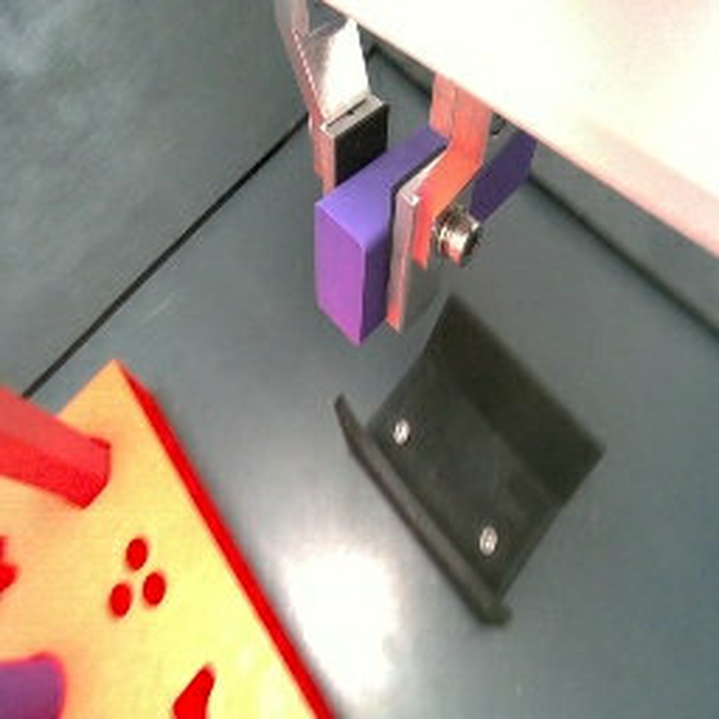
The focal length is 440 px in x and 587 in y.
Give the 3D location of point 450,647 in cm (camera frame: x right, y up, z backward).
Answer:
(6.1, -13.1, -26.7)

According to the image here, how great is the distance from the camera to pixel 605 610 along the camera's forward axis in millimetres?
264

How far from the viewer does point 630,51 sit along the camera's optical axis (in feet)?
0.198

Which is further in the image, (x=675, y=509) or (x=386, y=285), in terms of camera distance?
(x=675, y=509)

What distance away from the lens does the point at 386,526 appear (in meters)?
0.294

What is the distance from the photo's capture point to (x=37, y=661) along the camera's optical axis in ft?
0.762

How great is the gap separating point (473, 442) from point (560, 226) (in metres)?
0.159

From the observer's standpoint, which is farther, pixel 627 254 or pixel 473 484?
pixel 627 254

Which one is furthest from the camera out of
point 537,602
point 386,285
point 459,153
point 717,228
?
point 537,602

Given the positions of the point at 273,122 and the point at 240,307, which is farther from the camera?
the point at 273,122

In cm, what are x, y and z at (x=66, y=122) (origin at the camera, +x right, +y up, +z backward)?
(-21.7, 13.7, -33.1)

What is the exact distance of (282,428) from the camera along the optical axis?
32.4 cm

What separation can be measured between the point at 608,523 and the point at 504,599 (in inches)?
3.03

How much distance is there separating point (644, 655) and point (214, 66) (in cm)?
44.2

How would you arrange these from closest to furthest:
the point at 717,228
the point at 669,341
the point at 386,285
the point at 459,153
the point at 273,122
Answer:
1. the point at 717,228
2. the point at 459,153
3. the point at 386,285
4. the point at 669,341
5. the point at 273,122

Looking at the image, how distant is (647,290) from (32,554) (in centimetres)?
43.8

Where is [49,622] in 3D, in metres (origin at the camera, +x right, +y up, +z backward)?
(-0.174, -0.112, -0.251)

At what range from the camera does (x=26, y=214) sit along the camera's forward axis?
331 millimetres

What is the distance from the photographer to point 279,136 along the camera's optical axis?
40.2cm

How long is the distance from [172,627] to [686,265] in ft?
1.240

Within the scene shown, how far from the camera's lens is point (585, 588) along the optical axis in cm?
26.9

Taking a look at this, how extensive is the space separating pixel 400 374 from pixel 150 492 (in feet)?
0.584

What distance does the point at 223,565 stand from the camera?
0.818 ft
